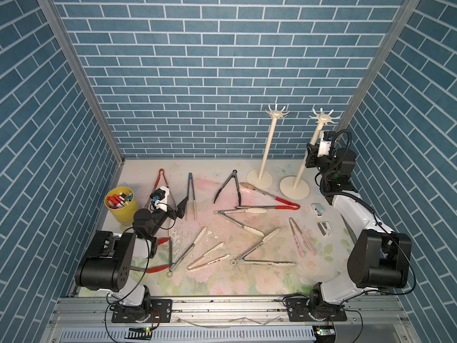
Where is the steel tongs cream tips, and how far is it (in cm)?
(252, 230), 92.4 cm
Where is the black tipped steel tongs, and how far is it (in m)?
(233, 174), 1.155 m
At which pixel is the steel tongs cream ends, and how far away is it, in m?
(241, 260), 0.849 m
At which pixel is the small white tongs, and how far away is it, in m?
(191, 266), 0.851 m
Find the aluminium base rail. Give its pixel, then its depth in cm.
(232, 320), 73.6 cm
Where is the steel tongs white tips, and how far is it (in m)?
(169, 275), 0.830 m
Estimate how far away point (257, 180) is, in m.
1.135
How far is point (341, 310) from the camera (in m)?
0.753
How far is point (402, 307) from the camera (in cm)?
76.2
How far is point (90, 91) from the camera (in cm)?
93.1
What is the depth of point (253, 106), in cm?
101.7
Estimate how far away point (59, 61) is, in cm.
79.9
